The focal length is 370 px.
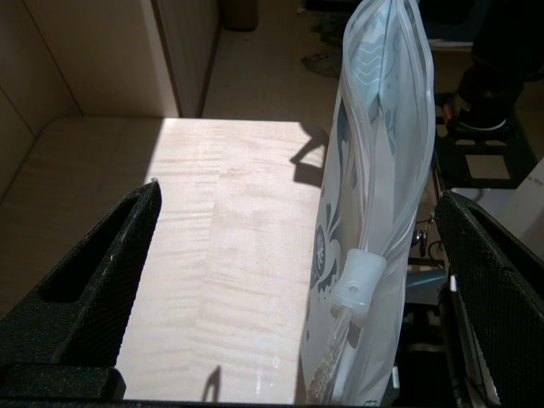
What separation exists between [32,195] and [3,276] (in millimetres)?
96

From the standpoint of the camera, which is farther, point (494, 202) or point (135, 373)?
point (494, 202)

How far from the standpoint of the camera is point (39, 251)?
359 mm

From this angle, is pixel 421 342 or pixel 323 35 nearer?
pixel 421 342

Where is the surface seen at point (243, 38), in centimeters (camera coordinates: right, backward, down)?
(-14.8, -193.7, -86.8)

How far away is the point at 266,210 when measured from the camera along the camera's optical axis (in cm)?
39.0

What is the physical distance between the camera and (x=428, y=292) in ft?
2.887

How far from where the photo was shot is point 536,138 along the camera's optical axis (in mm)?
1537

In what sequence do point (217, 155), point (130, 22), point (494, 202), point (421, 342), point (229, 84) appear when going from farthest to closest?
1. point (229, 84)
2. point (421, 342)
3. point (494, 202)
4. point (217, 155)
5. point (130, 22)

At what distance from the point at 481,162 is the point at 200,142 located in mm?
443

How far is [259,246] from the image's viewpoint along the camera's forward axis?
36.5cm

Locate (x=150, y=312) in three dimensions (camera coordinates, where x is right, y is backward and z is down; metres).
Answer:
(-0.108, -0.324, 0.096)

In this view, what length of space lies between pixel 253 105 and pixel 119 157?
1277mm

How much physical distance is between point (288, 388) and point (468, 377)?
289 millimetres

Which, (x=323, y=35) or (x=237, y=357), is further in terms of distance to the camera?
(x=323, y=35)

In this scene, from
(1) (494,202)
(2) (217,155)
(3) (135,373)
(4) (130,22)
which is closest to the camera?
(3) (135,373)

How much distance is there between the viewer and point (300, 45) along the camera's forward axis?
6.220ft

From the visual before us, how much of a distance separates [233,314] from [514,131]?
1.860 ft

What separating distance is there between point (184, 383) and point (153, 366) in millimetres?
30

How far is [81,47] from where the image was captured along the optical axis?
0.397 meters

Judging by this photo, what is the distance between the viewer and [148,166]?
42.3 cm

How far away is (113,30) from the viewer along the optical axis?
380mm

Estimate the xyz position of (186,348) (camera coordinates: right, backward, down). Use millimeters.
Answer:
(-72, -307, 121)
